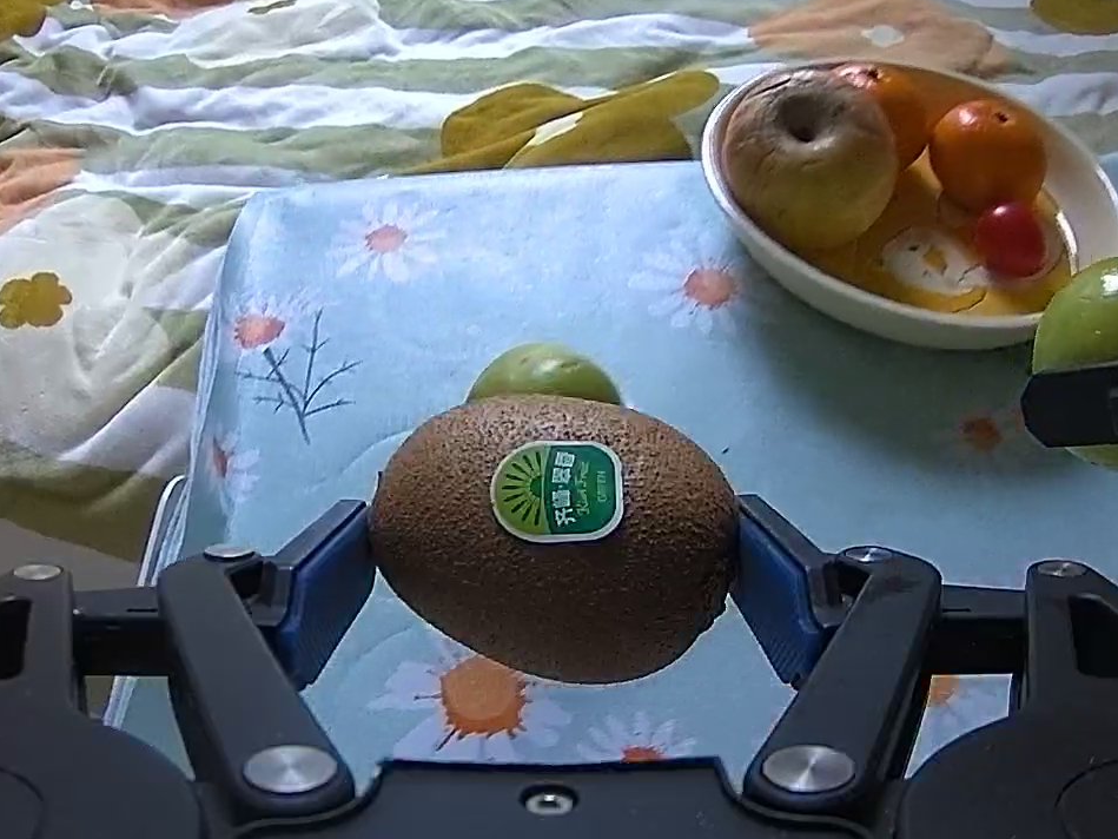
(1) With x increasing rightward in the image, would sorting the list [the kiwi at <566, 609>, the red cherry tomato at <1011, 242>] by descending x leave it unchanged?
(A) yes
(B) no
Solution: (B) no
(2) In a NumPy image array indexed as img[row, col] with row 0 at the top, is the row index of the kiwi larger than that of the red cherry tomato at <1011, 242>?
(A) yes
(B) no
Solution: (A) yes
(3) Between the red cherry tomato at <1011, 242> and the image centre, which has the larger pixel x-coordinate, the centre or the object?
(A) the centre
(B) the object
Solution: (B) the object
